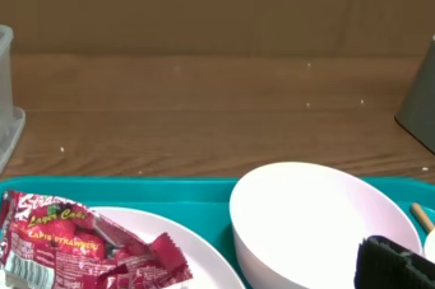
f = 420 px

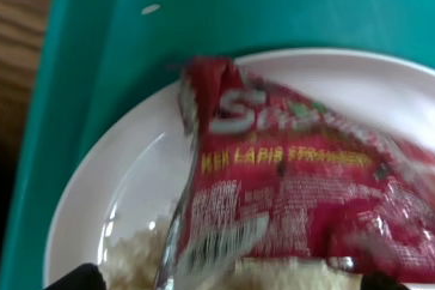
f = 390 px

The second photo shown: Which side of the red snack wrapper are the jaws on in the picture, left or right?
left
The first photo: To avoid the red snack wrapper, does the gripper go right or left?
right
